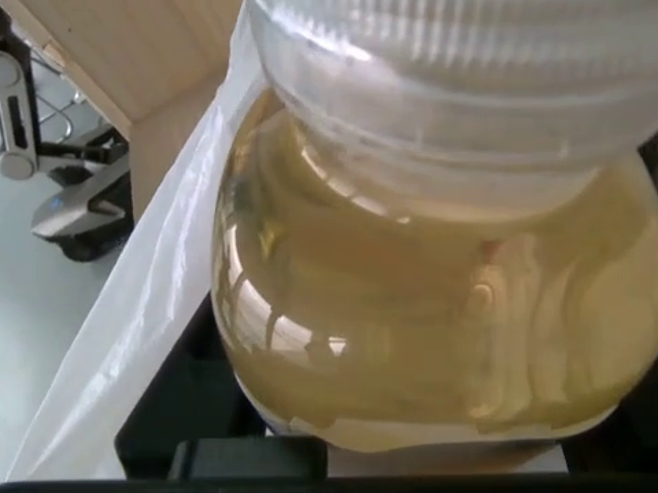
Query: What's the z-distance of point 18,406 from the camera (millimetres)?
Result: It's about 1336mm away.
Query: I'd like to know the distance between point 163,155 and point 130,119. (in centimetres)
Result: 12.8cm
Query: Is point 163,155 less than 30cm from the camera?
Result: nope
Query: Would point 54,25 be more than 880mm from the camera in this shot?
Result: nope
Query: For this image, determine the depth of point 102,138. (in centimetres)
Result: I'd say 167.6cm.
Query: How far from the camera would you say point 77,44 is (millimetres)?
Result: It's 483mm away.
